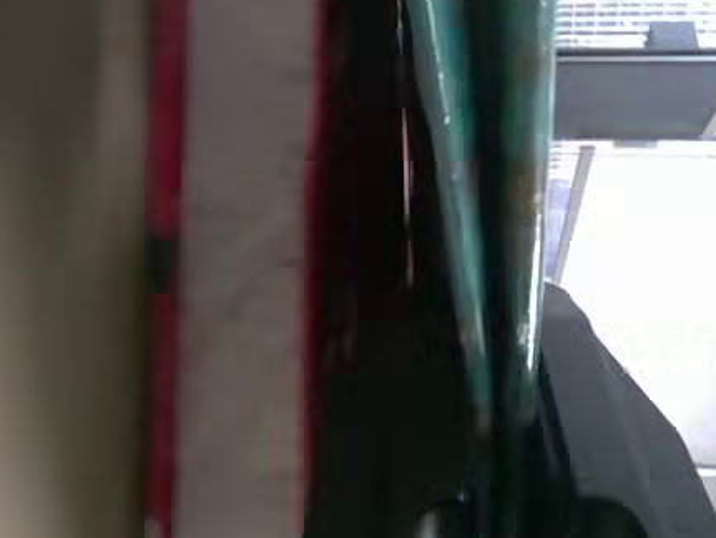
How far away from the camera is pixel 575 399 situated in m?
0.06

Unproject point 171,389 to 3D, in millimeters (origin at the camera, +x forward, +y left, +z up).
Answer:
(103, 28, -18)

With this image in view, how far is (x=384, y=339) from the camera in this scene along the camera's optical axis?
66mm

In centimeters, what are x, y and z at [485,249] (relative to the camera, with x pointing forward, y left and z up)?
(6.1, -1.2, 0.2)

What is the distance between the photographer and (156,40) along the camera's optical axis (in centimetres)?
10.0

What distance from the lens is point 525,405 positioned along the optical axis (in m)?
0.07

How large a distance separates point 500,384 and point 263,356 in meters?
0.04

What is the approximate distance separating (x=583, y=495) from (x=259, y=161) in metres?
0.06

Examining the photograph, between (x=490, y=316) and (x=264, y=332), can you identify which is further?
(x=264, y=332)

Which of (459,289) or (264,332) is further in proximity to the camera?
(264,332)

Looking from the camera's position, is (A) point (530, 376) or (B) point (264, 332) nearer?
(A) point (530, 376)

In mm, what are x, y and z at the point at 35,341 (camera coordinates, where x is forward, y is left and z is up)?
(90, 42, -9)

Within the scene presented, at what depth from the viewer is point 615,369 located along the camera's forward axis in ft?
0.22

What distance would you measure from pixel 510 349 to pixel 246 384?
4.8 centimetres

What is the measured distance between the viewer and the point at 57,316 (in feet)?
0.30

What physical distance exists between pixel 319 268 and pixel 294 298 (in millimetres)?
15

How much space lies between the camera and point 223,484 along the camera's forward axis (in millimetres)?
103

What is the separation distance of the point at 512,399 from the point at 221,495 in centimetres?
5.6

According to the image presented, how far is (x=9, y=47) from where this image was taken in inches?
2.94

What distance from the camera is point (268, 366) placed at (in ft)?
0.32

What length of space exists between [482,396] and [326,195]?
33 millimetres
